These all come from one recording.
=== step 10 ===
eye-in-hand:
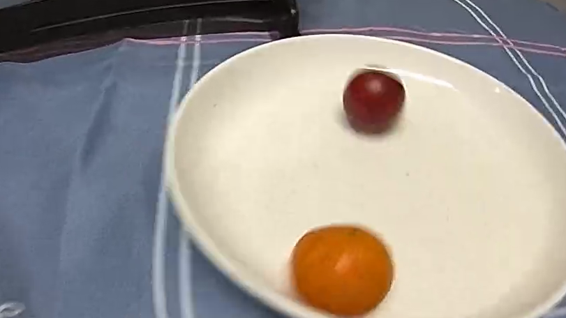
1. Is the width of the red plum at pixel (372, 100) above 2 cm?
yes
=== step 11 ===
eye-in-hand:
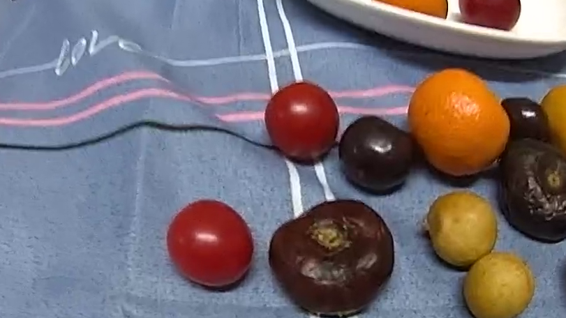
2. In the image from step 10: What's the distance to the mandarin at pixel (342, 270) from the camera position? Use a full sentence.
The estimated depth of the mandarin at pixel (342, 270) from the camera is 16.9 cm.
